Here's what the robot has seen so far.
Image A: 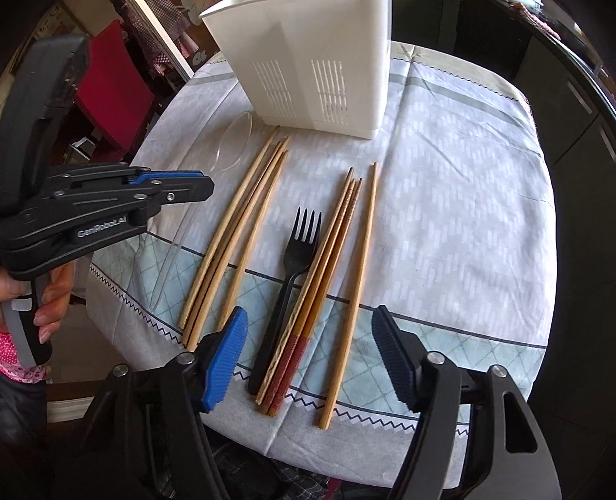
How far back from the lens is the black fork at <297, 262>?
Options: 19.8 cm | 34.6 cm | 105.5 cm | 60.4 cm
19.8 cm
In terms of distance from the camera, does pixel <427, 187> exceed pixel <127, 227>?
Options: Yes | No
Yes
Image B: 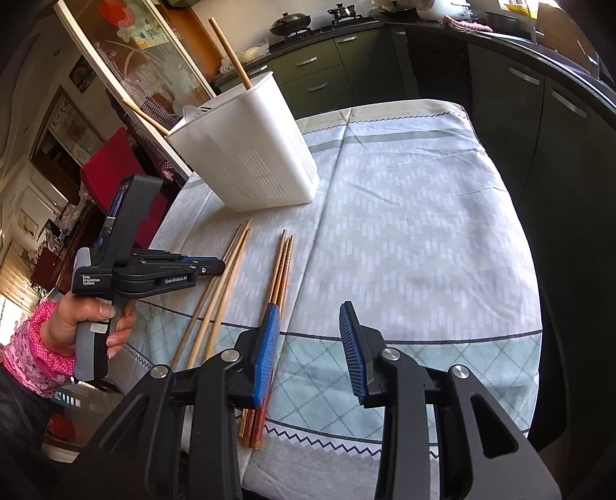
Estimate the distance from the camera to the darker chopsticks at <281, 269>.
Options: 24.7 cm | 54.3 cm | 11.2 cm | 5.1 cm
24.7 cm
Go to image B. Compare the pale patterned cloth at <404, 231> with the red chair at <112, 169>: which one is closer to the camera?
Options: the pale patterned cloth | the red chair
the pale patterned cloth
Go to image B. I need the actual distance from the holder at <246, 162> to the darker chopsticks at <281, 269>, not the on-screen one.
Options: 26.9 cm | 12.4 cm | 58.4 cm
12.4 cm
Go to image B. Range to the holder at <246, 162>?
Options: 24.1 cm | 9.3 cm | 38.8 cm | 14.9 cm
24.1 cm
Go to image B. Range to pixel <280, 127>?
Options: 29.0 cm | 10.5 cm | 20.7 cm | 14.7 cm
20.7 cm
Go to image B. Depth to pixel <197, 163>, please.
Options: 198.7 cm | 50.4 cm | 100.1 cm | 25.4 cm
25.4 cm
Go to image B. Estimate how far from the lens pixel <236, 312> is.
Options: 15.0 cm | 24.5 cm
24.5 cm
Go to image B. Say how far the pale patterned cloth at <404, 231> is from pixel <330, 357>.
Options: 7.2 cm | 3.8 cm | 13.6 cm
13.6 cm
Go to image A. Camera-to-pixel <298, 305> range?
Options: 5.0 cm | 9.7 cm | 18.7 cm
18.7 cm
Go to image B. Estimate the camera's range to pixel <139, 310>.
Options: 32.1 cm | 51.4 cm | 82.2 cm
32.1 cm
